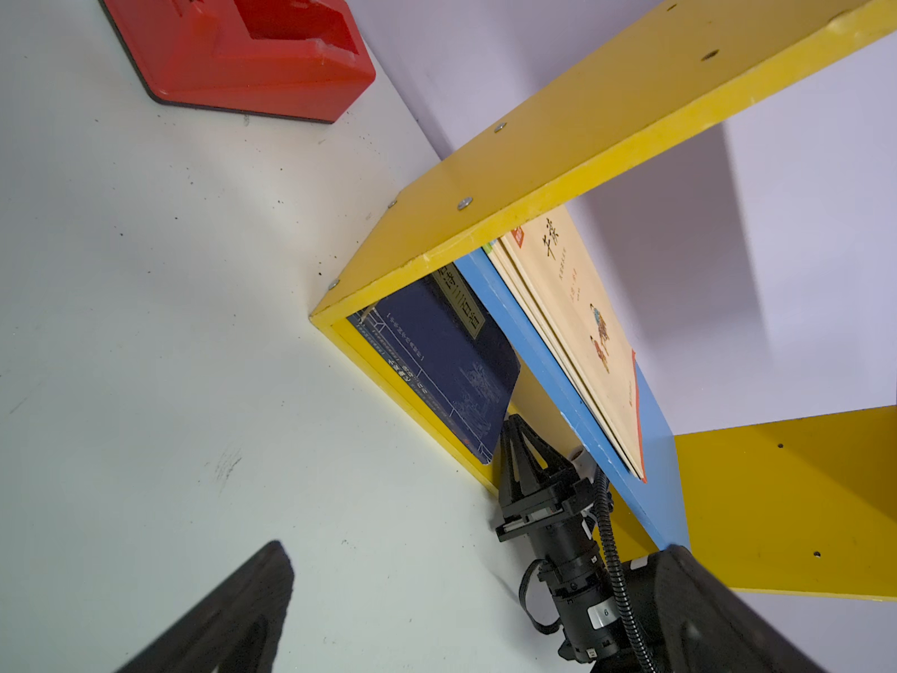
Would the red tape dispenser survive a crop that discards the left half of the image?
No.
Is the red tape dispenser more or less of a hazard to an arm working on the right side of the view than to one on the left?
Less.
Annotating this image, I draw a line starting at the cream book at 540,258 and ending at the gripper. Does it head right or left?
Left.
Would the navy book at 431,330 need a longer hook than the red tape dispenser to pull it in to the camera?
Yes.
